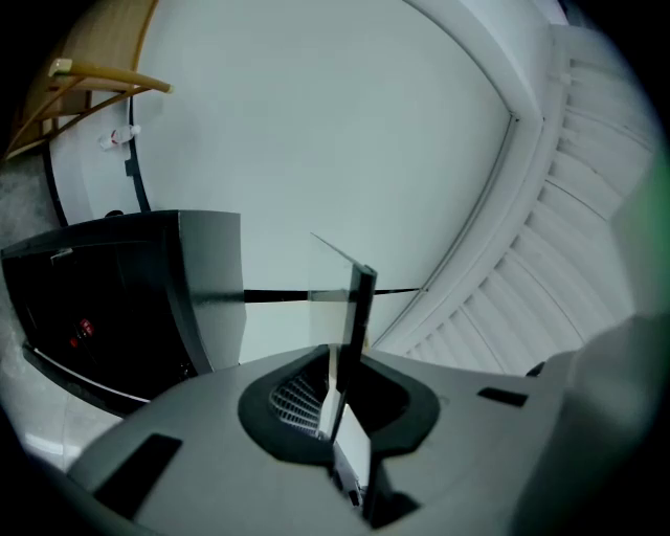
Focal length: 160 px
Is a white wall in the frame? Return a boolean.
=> True
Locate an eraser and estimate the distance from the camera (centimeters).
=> I can't answer that: there isn't an eraser in the photo.
